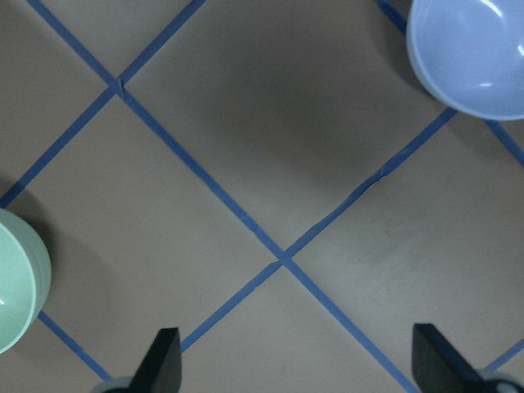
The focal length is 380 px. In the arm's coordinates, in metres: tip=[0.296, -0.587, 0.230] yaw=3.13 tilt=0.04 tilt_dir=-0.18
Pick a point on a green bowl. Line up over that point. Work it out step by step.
Green bowl: pixel (20, 310)
Going straight down, the gripper lands at: (287, 231)
Gap right in the picture ≈ -0.273 m
Gap up in the picture ≈ -0.076 m
Picture right, in the arm's axes = (cos(yaw), sin(yaw)) = (cos(3.13), sin(3.13)) = (-1.000, 0.012)
Picture up, in the arm's axes = (-sin(yaw), cos(yaw)) = (-0.012, -1.000)
Move = gap right × picture right + gap up × picture up = -0.273 × (-1.000, 0.012) + (-0.076) × (-0.012, -1.000) = (0.274, 0.073) m
New position = tip + move = (0.296, -0.587) + (0.274, 0.073) = (0.570, -0.514) m
Distance to move = √(0.274² + 0.073²) = 0.284 m
Already lined up (within 0.02 m)? 0.284 ≥ 0.02, so no
